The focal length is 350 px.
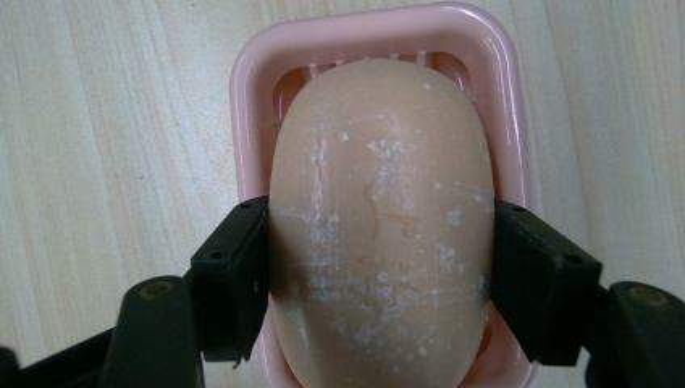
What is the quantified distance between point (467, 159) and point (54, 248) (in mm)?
164

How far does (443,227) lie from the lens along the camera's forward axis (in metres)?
0.074

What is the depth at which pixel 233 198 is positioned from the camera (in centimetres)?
13.9

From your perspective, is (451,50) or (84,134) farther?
(84,134)

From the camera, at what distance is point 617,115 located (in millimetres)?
131

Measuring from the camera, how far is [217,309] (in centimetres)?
6.7

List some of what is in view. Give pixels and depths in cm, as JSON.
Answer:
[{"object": "pink soap dish", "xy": [356, 28], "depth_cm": 10.2}]

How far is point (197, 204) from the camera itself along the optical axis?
14.0cm

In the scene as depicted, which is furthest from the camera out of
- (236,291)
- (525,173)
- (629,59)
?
(629,59)

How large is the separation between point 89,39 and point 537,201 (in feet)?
0.619

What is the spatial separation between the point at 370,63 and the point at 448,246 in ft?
0.148

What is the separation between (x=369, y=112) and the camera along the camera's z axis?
7.4cm

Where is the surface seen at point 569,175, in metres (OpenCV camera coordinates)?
(0.087, -0.007, 0.134)

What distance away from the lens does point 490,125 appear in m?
0.104

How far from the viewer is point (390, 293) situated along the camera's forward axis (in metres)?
0.072

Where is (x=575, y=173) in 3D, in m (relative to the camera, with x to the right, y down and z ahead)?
(0.089, -0.008, 0.133)

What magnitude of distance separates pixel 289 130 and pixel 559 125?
109mm

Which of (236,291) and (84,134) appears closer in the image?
(236,291)
